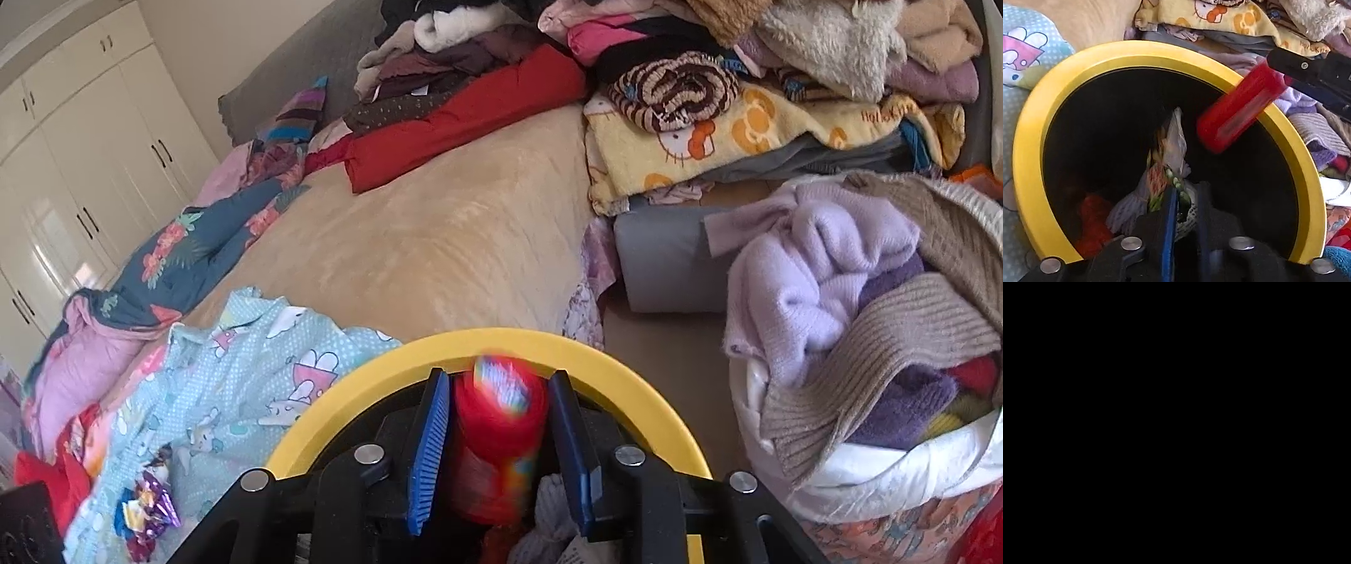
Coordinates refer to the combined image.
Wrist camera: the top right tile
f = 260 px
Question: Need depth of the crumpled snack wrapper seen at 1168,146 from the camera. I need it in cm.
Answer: 13.8 cm.

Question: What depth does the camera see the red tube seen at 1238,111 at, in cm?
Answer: 21.6 cm.

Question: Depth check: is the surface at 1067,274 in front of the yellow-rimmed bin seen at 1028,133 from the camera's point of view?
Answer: Yes.

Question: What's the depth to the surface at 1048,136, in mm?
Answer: 171 mm.

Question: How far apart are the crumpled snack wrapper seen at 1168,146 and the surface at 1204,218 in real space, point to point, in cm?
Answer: 5.2 cm.

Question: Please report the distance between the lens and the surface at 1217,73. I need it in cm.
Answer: 28.8 cm.

